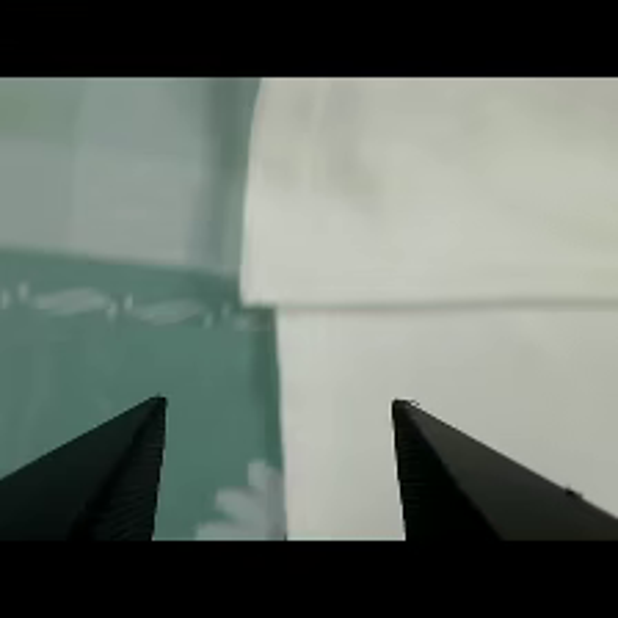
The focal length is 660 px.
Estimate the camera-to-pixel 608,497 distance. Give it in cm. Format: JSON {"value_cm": 34.5}
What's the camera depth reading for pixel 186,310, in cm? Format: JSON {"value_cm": 24.8}
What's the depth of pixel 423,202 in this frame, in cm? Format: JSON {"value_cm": 25.7}
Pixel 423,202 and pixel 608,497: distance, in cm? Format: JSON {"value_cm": 20.0}
